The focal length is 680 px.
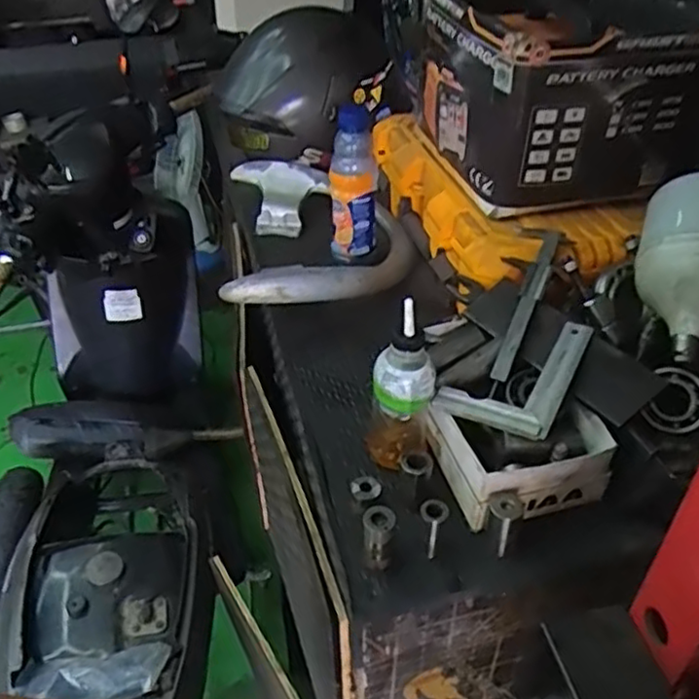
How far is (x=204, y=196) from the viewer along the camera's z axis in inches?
95.60

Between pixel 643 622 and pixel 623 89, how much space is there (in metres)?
0.583

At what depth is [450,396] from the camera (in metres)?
0.633

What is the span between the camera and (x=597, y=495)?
63.6 cm

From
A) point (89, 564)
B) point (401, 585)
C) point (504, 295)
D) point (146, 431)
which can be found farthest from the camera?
point (146, 431)

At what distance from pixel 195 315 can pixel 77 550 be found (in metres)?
0.798

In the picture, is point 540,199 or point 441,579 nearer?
point 441,579

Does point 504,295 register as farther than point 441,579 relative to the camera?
Yes

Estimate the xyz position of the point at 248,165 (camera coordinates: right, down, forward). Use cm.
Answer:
(-15.9, -29.1, 106.8)

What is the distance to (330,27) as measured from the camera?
1.075m

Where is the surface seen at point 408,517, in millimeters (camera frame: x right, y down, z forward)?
(56, 159, 637)

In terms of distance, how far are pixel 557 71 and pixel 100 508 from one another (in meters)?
1.379

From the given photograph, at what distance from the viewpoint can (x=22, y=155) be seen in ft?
3.714

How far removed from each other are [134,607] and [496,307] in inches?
27.27

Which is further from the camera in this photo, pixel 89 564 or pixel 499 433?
pixel 89 564

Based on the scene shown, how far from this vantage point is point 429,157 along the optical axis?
0.959 meters

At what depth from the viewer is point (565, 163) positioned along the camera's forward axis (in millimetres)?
784

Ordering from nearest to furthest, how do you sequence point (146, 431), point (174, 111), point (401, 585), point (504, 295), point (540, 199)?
point (401, 585) → point (504, 295) → point (540, 199) → point (174, 111) → point (146, 431)

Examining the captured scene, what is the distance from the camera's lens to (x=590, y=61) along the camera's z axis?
2.351 ft

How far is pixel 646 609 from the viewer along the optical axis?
39.0 centimetres

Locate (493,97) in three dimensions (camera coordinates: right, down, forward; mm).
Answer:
(163, -285, 767)

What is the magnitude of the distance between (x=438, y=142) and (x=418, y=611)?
612 millimetres

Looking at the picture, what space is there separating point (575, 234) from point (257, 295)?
0.383 meters
